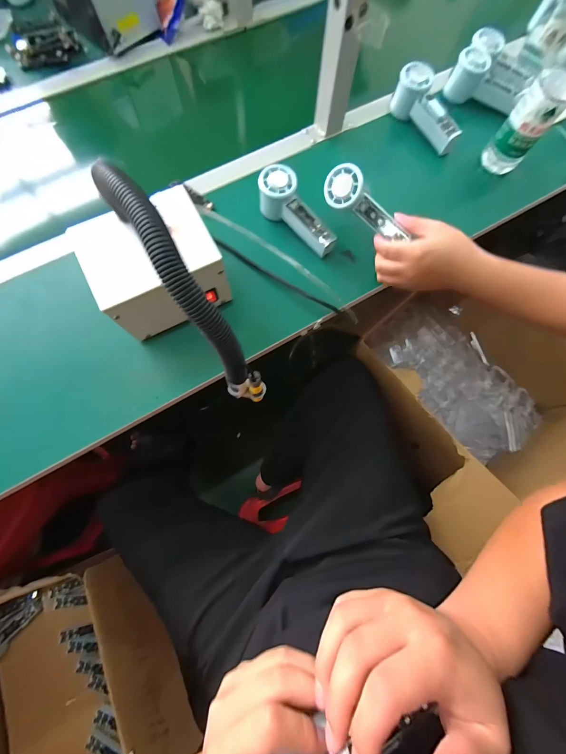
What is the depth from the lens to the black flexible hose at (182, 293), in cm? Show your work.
Opposite edges: (101, 160), (258, 401)
Real size across the line of sight ≈ 31.9 cm
Size in the image = sqrt((258 - 101)^2 + (401 - 160)^2) = 288 px
Focal length ≈ 300 px
Distance = focal length * real size / size in the image = 300 * 31.9 / 288 = 33.2 cm
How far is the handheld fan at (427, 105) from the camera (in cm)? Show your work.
Opposite edges: (398, 80), (461, 133)
Real size across the line of sight ≈ 14.8 cm
Size in the image = sqrt((461 - 398)^2 + (133 - 80)^2) = 82 px
Distance = focal length * real size / size in the image = 300 * 14.8 / 82 = 54.1 cm
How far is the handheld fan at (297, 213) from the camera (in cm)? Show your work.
Opposite edges: (264, 168), (321, 258)
Real size across the line of sight ≈ 16.7 cm
Size in the image = sqrt((321 - 264)^2 + (258 - 168)^2) = 107 px
Distance = focal length * real size / size in the image = 300 * 16.7 / 107 = 46.8 cm
